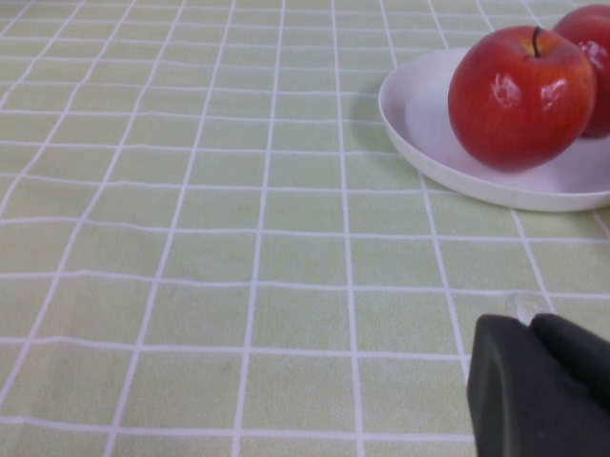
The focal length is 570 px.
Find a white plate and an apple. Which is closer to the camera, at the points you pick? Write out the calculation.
White plate: pixel (570, 183), depth ≈ 35.0 cm
Apple: pixel (524, 85), depth ≈ 30.7 cm
Comparison: 30.7 < 35.0
Closer to the camera: apple
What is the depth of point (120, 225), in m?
0.324
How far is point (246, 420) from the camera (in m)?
0.232
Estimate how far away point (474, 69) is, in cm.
32.4
